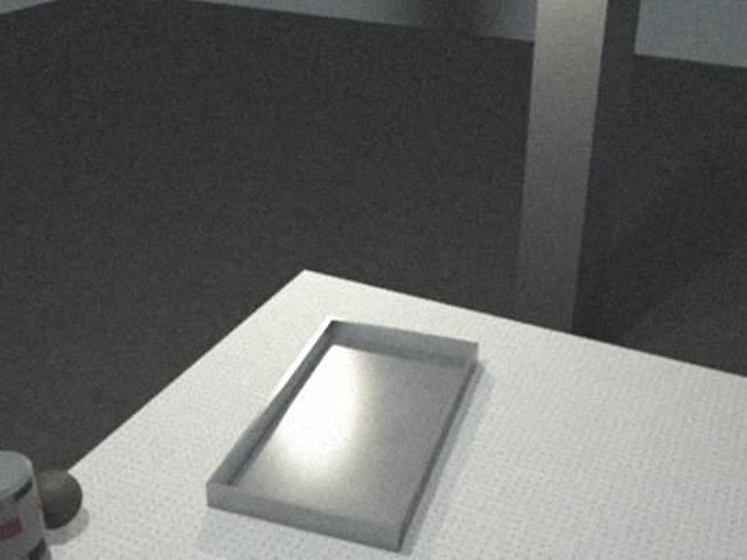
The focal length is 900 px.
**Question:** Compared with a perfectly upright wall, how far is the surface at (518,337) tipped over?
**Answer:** 90°

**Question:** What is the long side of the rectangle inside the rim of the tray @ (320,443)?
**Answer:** 330 mm

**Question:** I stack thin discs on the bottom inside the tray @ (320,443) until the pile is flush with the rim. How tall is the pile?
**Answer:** 24 mm

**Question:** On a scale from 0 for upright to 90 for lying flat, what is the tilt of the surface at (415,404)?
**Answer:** 90°

